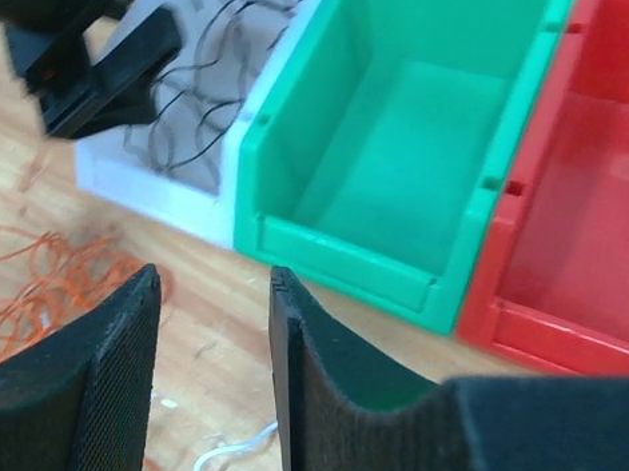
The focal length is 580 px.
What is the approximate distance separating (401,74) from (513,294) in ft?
0.511

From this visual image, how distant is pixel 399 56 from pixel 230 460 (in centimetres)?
26.1

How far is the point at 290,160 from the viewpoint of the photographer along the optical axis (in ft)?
1.023

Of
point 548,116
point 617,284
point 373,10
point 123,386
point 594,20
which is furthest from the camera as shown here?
point 373,10

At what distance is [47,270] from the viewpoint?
370 mm

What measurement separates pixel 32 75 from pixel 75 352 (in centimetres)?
24.7

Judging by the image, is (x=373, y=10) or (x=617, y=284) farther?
(x=373, y=10)

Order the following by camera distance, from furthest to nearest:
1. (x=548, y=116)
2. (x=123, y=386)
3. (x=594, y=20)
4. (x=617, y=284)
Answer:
(x=617, y=284)
(x=594, y=20)
(x=548, y=116)
(x=123, y=386)

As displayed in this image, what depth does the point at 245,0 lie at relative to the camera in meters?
0.371

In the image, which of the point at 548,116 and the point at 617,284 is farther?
the point at 617,284

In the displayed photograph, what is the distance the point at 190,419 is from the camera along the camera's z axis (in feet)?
1.027

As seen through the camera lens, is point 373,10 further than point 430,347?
Yes

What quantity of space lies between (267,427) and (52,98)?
0.211 m

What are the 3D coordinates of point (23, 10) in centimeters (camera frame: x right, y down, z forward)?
(-13.6, -10.5, 24.7)

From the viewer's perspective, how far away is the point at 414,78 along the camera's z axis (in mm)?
372

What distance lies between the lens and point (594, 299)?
0.992 feet

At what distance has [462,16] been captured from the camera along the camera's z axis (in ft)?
1.064

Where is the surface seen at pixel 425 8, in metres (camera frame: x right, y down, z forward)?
(0.062, -0.128, 0.328)

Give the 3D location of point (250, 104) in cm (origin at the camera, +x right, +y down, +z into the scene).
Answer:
(-3.3, -6.7, 29.0)

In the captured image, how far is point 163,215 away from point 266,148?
0.270 ft

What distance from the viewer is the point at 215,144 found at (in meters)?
0.380

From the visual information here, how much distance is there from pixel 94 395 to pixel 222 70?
35.8 centimetres

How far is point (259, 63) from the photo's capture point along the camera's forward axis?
0.403 m
